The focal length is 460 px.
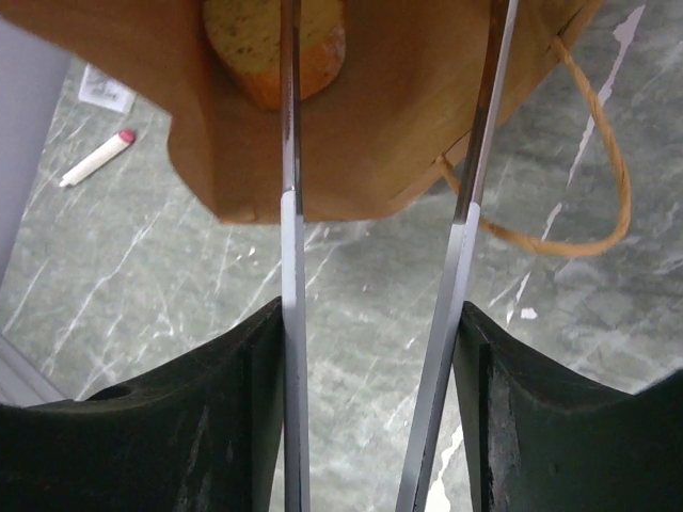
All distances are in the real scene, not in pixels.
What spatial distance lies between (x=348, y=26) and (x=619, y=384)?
0.872 ft

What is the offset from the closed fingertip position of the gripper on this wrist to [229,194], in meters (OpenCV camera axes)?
(-0.065, -0.048, 0.085)

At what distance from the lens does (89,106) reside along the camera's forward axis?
0.480 m

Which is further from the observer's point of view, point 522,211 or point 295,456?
point 522,211

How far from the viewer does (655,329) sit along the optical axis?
8.49 inches

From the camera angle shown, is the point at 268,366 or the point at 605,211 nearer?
the point at 268,366

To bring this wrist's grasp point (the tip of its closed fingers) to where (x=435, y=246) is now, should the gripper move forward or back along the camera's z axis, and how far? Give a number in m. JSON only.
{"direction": "forward", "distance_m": 0.132}

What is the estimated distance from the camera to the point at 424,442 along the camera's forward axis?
12.7 cm

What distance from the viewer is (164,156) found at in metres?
0.418

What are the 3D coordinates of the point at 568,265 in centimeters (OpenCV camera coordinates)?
(12.3, 0.5, 23.9)

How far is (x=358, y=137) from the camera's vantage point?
276mm

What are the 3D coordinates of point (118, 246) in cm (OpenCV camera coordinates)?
(-19.9, -0.8, 44.2)

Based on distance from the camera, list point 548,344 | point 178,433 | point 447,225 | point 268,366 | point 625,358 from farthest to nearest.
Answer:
1. point 447,225
2. point 548,344
3. point 625,358
4. point 268,366
5. point 178,433

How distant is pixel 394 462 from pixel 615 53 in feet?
0.883

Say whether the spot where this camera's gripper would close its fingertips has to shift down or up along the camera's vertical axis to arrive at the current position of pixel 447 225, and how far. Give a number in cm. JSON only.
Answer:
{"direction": "up", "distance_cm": 3.6}

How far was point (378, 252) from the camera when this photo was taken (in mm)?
302

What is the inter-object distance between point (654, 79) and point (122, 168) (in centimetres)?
42.7

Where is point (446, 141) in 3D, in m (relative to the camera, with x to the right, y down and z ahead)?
(0.058, -0.063, 0.248)

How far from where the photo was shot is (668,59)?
0.721ft

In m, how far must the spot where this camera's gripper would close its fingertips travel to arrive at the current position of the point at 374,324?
0.153

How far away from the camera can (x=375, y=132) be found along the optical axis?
0.893 feet

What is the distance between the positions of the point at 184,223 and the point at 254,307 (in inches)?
4.06

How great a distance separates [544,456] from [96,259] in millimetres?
478

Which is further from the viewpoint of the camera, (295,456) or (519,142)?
(519,142)

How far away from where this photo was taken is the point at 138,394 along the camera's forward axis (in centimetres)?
7.9

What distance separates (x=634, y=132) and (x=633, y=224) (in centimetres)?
4.9

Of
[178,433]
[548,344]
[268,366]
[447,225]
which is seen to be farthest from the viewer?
[447,225]
